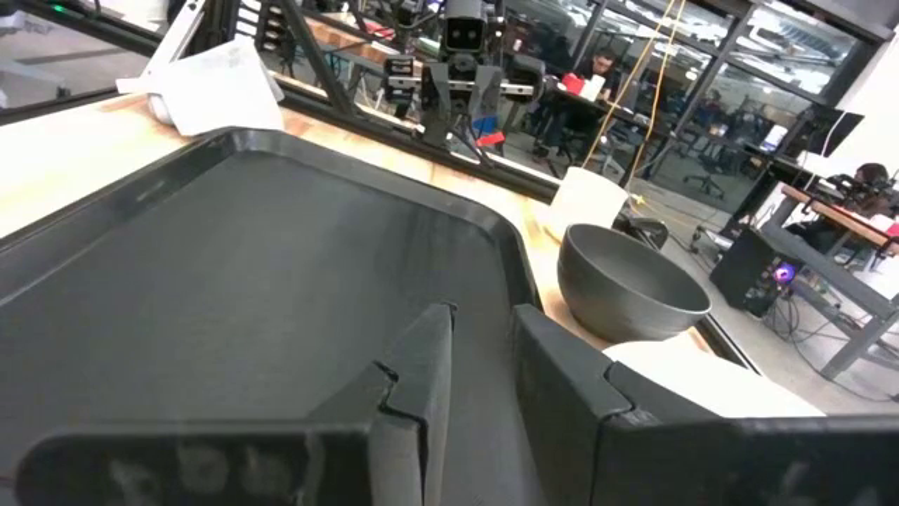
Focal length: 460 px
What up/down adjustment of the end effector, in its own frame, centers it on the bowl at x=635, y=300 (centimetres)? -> down 11.9 cm
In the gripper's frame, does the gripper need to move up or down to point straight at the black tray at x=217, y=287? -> down
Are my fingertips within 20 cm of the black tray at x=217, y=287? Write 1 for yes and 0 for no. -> 0
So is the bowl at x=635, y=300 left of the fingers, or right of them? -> right
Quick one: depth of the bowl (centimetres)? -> 38.8 cm
